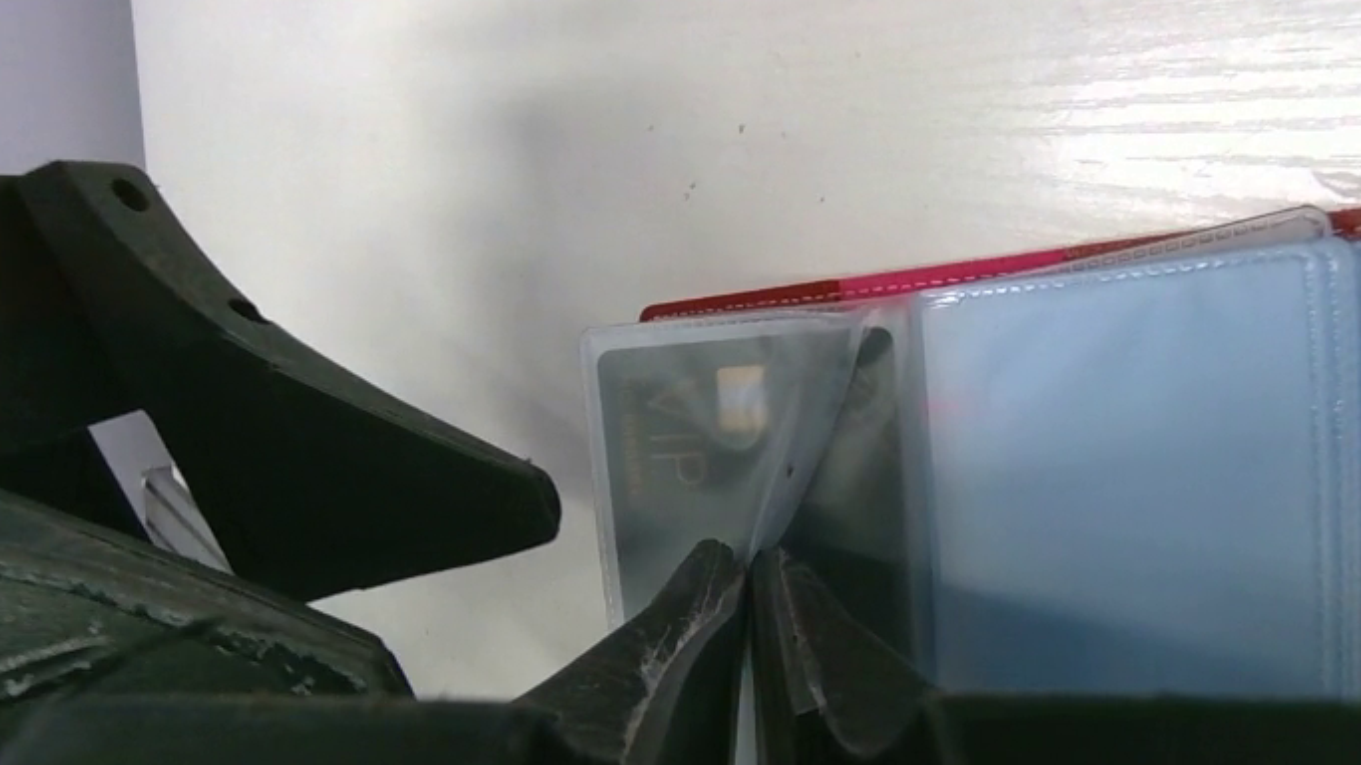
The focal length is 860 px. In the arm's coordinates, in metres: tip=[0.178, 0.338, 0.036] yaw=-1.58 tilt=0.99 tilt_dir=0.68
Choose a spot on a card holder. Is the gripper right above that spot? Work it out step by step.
Card holder: at (1144, 393)
Going straight down, the gripper lands at: (749, 564)
Offset right in the image ≈ 0.058 m
Offset up in the image ≈ 0.033 m
Image right, in the arm's axes = (cos(yaw), sin(yaw)) = (cos(-1.58), sin(-1.58)) = (-0.009, -1.000)
Image up, in the arm's axes = (-sin(yaw), cos(yaw)) = (1.000, -0.009)
Move = offset right × image right + offset up × image up = 0.058 × (-0.009, -1.000) + 0.033 × (1.000, -0.009) = (0.032, -0.058) m
Target = tip + move = (0.178, 0.338) + (0.032, -0.058) = (0.210, 0.280) m
Distance to move = √(0.032² + (-0.058)²) = 0.066 m
Lined up (within 0.02 m)? 0.066 ≥ 0.02, so no
